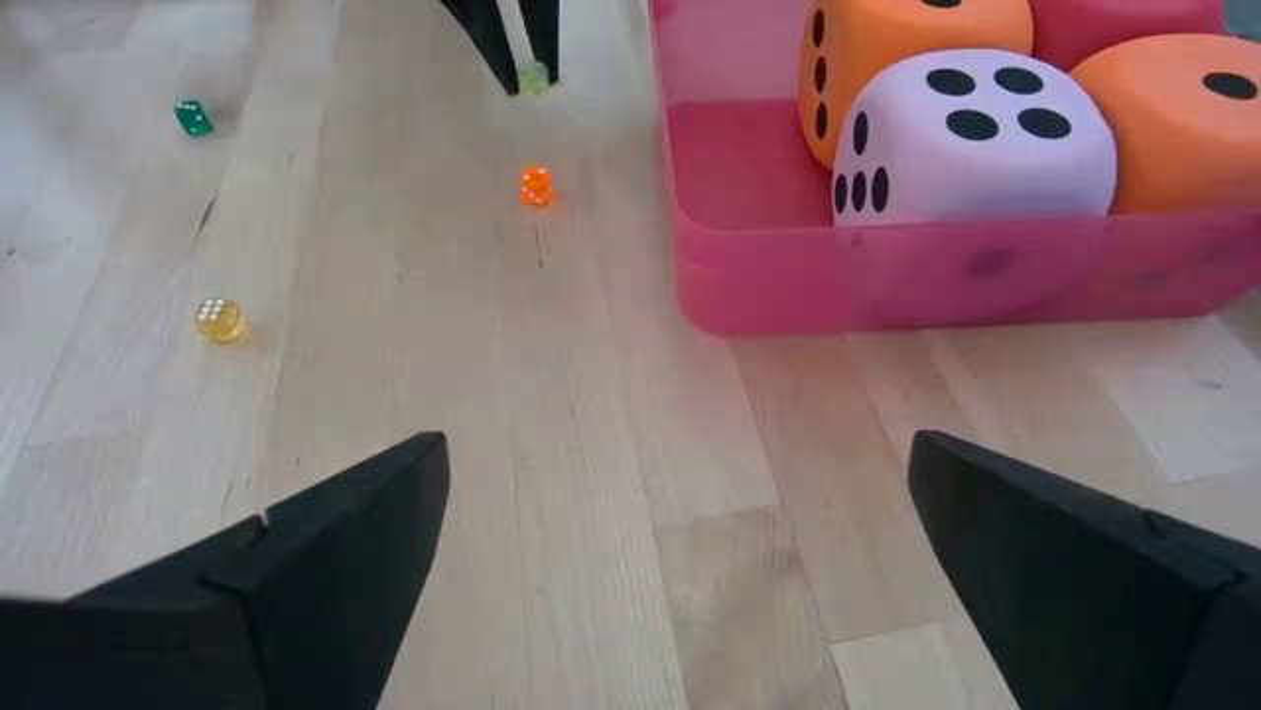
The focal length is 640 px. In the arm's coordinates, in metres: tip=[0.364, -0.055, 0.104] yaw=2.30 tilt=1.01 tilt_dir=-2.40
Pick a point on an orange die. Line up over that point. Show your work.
Orange die: pixel (1171, 81)
Where the gripper would land: (670, 637)
Gap right in the picture ≈ 0.191 m
Gap up in the picture ≈ 0.172 m
Picture right, in the arm's axes = (cos(yaw), sin(yaw)) = (cos(2.30), sin(2.30)) = (-0.666, 0.746)
Picture up, in the arm's axes = (-sin(yaw), cos(yaw)) = (-0.746, -0.666)
Move = gap right × picture right + gap up × picture up = 0.191 × (-0.666, 0.746) + 0.172 × (-0.746, -0.666) = (-0.256, 0.028) m
Target = tip + move = (0.364, -0.055) + (-0.256, 0.028) = (0.108, -0.027) m
Length of the move = √((-0.256)² + 0.028²) = 0.258 m
Lined up before the move (within 0.02 m)? 0.258 ≥ 0.02, so no
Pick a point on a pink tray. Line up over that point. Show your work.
Pink tray: pixel (781, 275)
Where the gripper would land: (670, 637)
Gap right in the picture ≈ 0.045 m
Gap up in the picture ≈ 0.114 m
Picture right, in the arm's axes = (cos(yaw), sin(yaw)) = (cos(2.30), sin(2.30)) = (-0.666, 0.746)
Picture up, in the arm's axes = (-sin(yaw), cos(yaw)) = (-0.746, -0.666)
Move = gap right × picture right + gap up × picture up = 0.045 × (-0.666, 0.746) + 0.114 × (-0.746, -0.666) = (-0.115, -0.042) m
Target = tip + move = (0.364, -0.055) + (-0.115, -0.042) = (0.249, -0.097) m
Length of the move = √((-0.115)² + (-0.042)²) = 0.122 m
Lined up before the move (within 0.02 m)? 0.122 ≥ 0.02, so no
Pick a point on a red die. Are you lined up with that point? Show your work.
Red die: pixel (1061, 48)
Where the gripper would land: (670, 637)
Gap right in the picture ≈ 0.175 m
Gap up in the picture ≈ 0.217 m
Picture right, in the arm's axes = (cos(yaw), sin(yaw)) = (cos(2.30), sin(2.30)) = (-0.666, 0.746)
Picture up, in the arm's axes = (-sin(yaw), cos(yaw)) = (-0.746, -0.666)
Move = gap right × picture right + gap up × picture up = 0.175 × (-0.666, 0.746) + 0.217 × (-0.746, -0.666) = (-0.278, -0.014) m
Target = tip + move = (0.364, -0.055) + (-0.278, -0.014) = (0.086, -0.069) m
Length of the move = √((-0.278)² + (-0.014)²) = 0.278 m
Lined up (within 0.02 m)? 0.278 ≥ 0.02, so no
